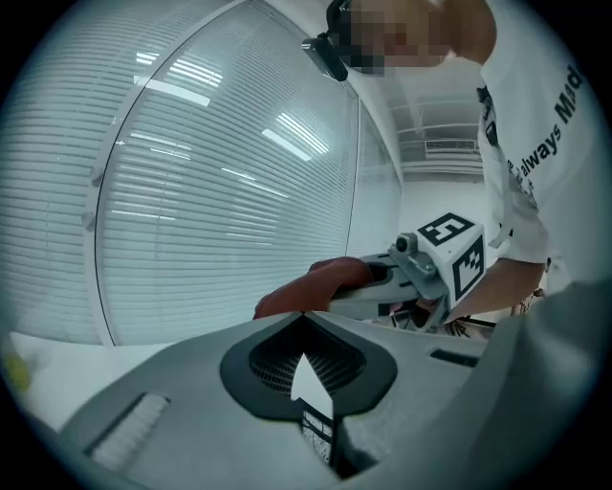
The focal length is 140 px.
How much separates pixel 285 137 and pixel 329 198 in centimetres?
36.7

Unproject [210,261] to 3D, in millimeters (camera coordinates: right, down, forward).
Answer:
(-280, 55, 376)

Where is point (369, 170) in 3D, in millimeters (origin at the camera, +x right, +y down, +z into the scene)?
(531, -611, 1089)

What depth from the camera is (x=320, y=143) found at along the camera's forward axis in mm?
637

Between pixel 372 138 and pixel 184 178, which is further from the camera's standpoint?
pixel 372 138

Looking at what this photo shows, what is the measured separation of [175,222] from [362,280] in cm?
43.4

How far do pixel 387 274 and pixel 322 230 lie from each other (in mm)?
578

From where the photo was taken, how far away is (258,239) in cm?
48.5

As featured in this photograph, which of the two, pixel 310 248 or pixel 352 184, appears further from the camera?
pixel 352 184

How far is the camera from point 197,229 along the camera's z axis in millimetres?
339

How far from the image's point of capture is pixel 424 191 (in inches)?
95.13

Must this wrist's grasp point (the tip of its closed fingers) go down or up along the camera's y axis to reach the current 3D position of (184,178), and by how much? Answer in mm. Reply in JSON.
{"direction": "up", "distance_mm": 221}

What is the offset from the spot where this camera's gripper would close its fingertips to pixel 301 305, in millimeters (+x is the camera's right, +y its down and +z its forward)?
(-13, 13, 36)

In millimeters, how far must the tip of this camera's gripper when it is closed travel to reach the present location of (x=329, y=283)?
48

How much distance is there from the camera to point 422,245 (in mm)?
155

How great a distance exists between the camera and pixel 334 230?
808 millimetres

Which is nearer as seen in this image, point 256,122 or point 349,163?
point 256,122

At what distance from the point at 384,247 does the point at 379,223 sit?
0.49 m

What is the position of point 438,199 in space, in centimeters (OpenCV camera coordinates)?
(265.0, -87.7, 224.2)

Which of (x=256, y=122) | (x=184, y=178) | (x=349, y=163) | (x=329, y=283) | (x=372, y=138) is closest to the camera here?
(x=329, y=283)

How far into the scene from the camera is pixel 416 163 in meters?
2.21

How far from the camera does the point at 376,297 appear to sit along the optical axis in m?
0.14

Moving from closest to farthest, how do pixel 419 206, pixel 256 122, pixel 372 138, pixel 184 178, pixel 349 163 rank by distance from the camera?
pixel 184 178, pixel 256 122, pixel 349 163, pixel 372 138, pixel 419 206

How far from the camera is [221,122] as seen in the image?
320mm

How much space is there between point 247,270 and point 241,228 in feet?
0.47

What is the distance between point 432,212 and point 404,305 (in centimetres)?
322.9

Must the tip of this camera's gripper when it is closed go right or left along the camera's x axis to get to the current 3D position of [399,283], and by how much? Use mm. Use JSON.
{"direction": "right", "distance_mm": 97}
